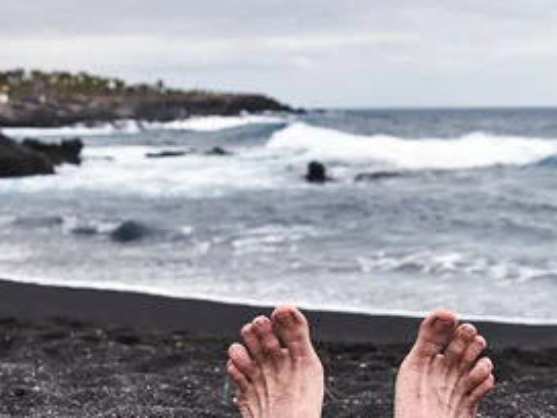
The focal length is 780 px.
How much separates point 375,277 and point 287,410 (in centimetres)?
464

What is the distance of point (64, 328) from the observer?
4.66m

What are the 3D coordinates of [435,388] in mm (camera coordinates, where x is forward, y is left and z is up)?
(2383, -484, -553)

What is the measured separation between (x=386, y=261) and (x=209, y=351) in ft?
12.7

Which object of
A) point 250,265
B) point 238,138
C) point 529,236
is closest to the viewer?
point 250,265

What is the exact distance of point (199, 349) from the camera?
4103 millimetres

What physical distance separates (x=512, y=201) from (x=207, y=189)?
5.84 meters

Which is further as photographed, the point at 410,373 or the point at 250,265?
the point at 250,265

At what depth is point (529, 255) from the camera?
311 inches

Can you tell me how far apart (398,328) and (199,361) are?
5.54 ft

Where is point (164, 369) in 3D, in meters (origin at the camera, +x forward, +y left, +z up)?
(3.59, 0.52, -0.74)

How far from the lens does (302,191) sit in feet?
48.7

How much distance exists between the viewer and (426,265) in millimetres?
7343

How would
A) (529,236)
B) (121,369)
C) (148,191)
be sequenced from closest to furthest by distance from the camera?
(121,369)
(529,236)
(148,191)

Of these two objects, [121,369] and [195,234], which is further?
[195,234]

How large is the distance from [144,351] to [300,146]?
980 inches

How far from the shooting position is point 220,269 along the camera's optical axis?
719cm

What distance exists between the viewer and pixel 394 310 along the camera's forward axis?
18.1ft

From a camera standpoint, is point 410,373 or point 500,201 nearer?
point 410,373

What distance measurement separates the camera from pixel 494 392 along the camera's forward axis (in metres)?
3.24

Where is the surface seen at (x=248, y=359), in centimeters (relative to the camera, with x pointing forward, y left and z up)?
(248, 9, -48)

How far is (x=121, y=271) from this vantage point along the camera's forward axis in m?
7.03

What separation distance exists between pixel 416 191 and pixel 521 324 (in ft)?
32.1
